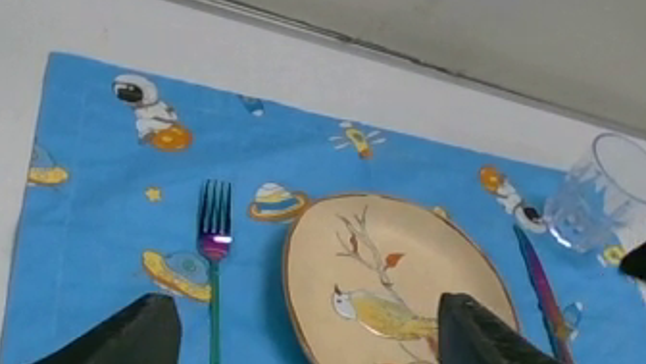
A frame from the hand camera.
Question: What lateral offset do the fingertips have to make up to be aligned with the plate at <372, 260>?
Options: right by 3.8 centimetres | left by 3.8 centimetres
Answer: right by 3.8 centimetres

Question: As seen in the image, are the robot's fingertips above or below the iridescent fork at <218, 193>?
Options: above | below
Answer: below

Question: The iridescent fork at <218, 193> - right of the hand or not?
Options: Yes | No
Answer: No

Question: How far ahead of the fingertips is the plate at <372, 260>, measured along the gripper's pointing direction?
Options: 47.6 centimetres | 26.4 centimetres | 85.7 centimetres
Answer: 26.4 centimetres

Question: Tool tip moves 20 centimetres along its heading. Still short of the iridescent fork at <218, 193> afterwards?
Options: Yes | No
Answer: Yes

